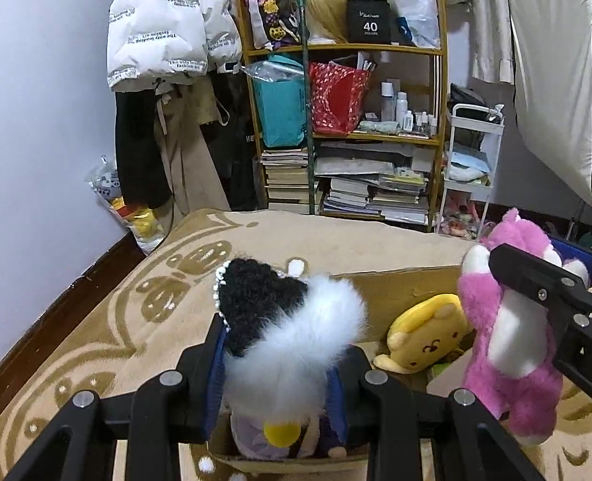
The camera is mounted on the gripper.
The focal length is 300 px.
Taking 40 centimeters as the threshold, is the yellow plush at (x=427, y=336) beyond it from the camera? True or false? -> false
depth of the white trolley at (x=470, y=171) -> 90.1 centimeters
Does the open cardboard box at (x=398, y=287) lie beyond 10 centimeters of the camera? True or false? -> true
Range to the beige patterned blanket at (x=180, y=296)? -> 40.1 centimeters
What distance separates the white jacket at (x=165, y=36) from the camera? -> 60.4 centimeters
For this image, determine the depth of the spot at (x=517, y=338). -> 10.5 centimeters
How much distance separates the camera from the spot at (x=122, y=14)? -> 54.4 centimeters
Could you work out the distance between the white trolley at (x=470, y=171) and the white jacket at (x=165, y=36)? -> 104.6 centimeters
